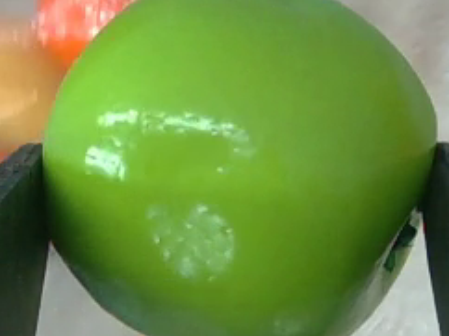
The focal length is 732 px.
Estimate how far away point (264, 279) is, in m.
0.116
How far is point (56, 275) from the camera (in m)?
0.486
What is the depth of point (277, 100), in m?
0.116
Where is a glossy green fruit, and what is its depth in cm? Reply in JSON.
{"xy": [238, 164], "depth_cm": 11.4}
